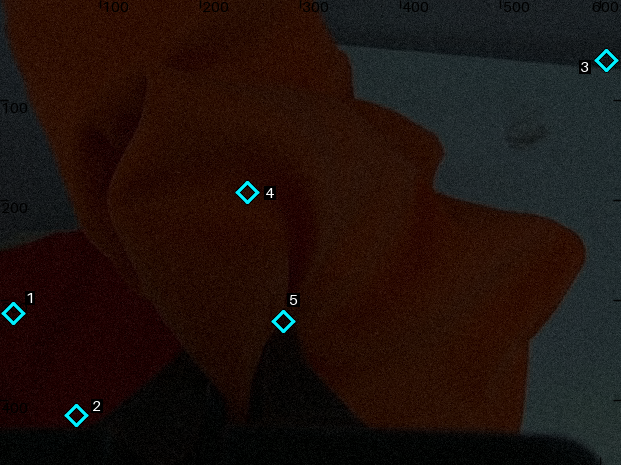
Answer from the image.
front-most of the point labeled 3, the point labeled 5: the point labeled 5
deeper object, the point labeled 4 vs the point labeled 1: the point labeled 1
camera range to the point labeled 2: 30.4 cm
